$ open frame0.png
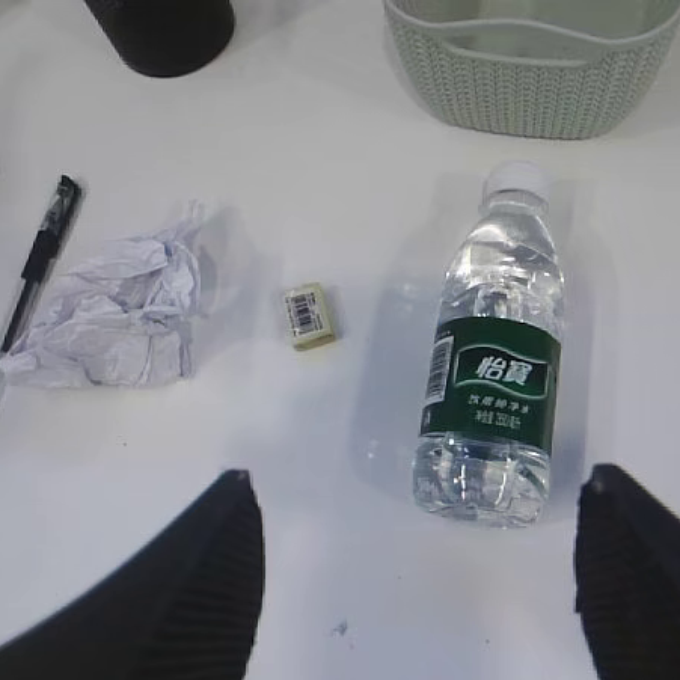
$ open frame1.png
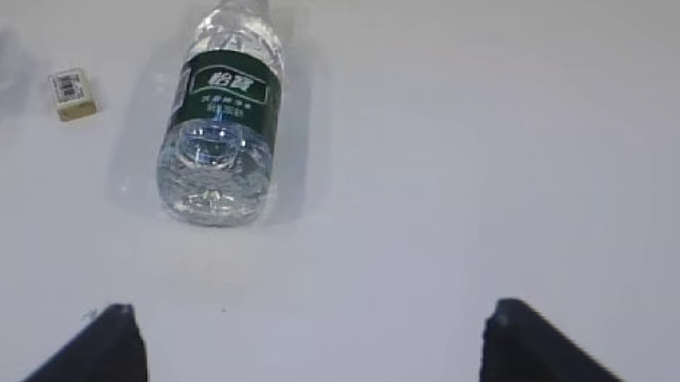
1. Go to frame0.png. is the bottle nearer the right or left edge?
Right.
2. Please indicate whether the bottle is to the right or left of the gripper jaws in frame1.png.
Left.
